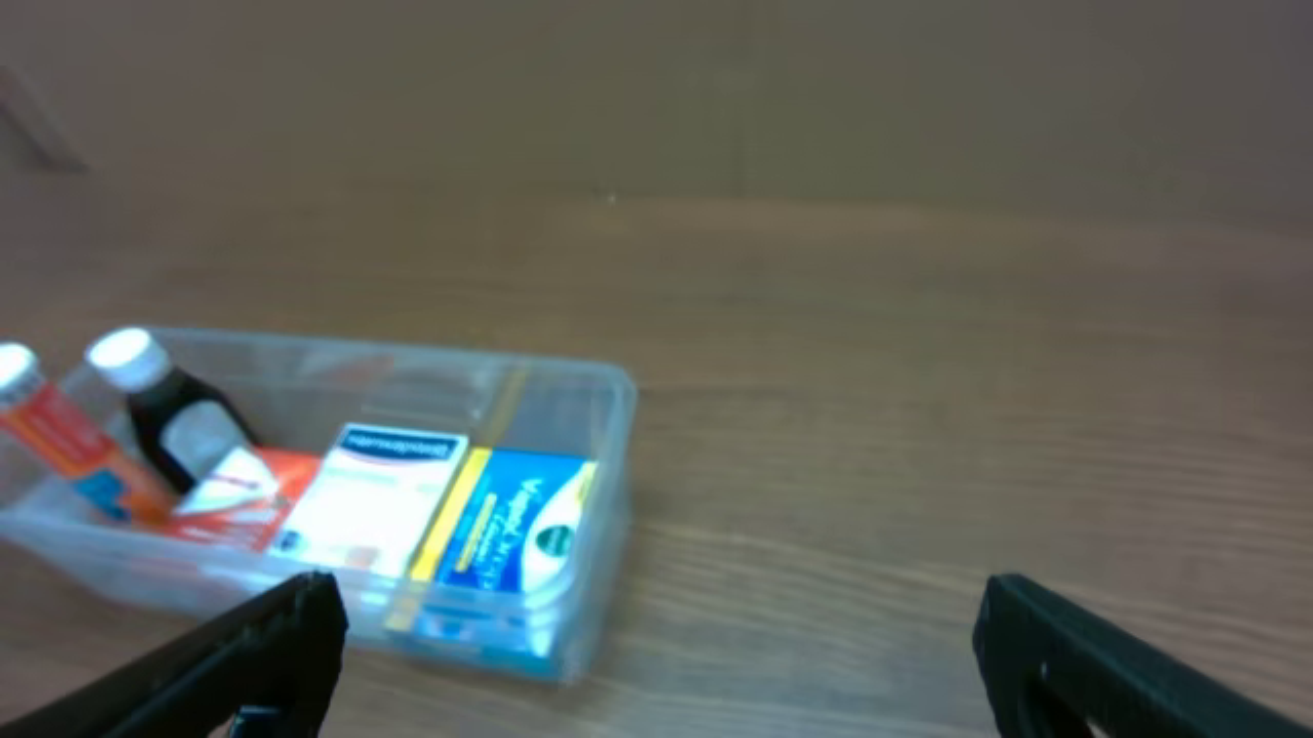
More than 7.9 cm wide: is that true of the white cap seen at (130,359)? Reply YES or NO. NO
